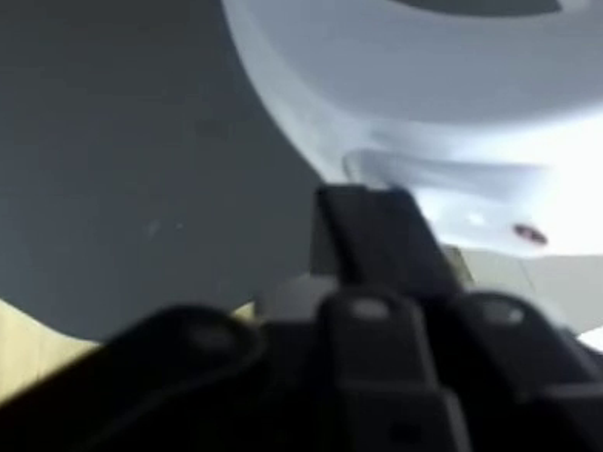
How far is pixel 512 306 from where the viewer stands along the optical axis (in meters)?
0.134

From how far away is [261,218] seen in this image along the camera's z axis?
45.3 centimetres

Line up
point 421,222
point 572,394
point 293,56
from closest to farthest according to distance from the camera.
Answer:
point 572,394
point 421,222
point 293,56

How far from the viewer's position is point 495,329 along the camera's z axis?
13.0cm

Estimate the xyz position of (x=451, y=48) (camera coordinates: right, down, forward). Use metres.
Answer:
(0.022, -0.027, 0.175)

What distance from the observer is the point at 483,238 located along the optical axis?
184mm

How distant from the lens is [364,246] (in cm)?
15.0

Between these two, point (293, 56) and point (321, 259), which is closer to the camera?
point (321, 259)

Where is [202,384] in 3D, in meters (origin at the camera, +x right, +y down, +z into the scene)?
(-0.010, 0.016, 0.113)

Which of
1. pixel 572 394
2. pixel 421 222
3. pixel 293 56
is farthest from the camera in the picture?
pixel 293 56

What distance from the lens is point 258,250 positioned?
1.544 ft

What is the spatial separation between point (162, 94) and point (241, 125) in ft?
0.120

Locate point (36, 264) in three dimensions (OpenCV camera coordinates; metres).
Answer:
(-0.104, 0.015, 0.438)

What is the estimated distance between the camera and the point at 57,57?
0.352m

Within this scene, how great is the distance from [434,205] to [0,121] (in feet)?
0.743

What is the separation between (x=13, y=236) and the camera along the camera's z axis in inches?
16.54

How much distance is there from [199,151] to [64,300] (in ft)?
0.325

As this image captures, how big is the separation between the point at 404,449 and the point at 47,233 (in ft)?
1.123

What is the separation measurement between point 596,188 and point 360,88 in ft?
0.124

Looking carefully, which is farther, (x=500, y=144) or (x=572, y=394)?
(x=500, y=144)

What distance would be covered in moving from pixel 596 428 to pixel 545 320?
30 mm

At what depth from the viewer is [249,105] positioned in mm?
397
